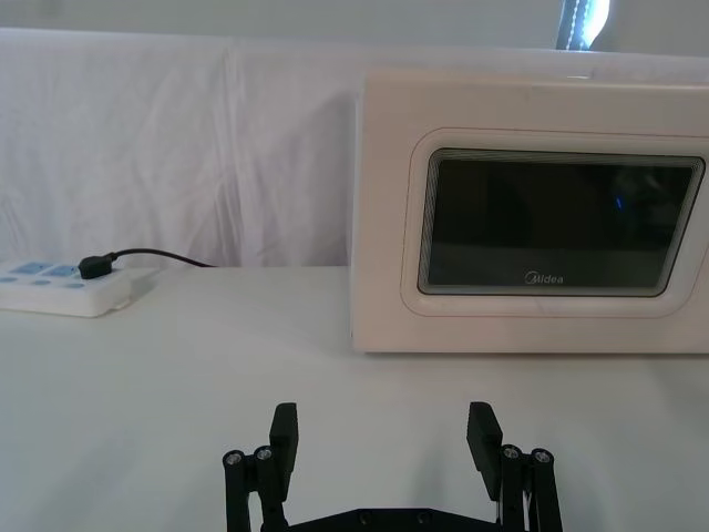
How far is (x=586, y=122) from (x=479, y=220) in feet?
0.351

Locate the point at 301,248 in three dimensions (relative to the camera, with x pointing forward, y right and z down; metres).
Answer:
(0.688, -0.089, -0.027)

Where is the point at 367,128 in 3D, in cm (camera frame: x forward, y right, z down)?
(32.4, 0.6, -10.2)

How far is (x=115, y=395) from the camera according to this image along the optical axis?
1.178 feet

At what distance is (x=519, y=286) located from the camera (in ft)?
1.277

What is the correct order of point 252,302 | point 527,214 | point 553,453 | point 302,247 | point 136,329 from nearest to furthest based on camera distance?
1. point 553,453
2. point 527,214
3. point 136,329
4. point 252,302
5. point 302,247

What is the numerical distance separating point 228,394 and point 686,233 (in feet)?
1.365

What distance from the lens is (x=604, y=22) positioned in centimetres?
81.9

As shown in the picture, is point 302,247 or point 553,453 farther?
point 302,247

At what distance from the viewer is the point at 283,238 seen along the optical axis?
26.73 inches

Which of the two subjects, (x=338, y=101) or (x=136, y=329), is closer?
(x=136, y=329)

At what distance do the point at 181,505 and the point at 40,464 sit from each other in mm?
108

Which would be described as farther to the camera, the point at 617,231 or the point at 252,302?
the point at 252,302

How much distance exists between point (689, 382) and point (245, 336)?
419mm

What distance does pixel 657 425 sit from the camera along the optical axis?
0.339 meters

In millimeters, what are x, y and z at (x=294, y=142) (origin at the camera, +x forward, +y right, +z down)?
(629, -92, -177)

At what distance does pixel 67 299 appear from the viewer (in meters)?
0.468

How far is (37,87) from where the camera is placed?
566 mm

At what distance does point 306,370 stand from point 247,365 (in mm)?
55

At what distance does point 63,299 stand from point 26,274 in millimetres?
75

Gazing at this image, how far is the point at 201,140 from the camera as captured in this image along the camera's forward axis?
614 mm

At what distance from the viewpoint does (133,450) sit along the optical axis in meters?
0.304

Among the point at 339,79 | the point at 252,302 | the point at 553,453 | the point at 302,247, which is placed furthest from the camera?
the point at 302,247
